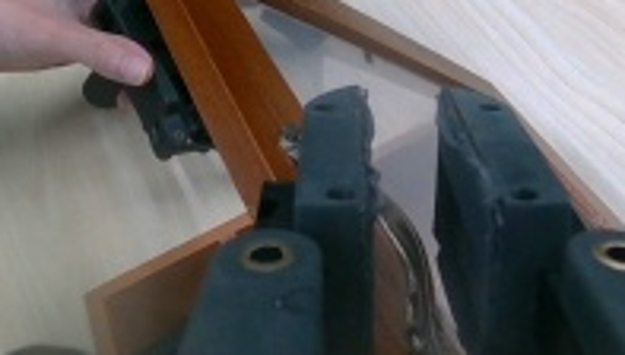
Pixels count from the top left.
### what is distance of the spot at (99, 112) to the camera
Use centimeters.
44.1 centimeters

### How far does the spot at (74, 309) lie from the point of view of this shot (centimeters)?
36.1 centimeters

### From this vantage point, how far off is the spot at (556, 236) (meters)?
0.078 meters

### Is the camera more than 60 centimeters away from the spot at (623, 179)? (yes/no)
no

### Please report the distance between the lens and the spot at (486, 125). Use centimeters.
9.3 centimeters

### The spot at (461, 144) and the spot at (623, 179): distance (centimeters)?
28.1 centimeters

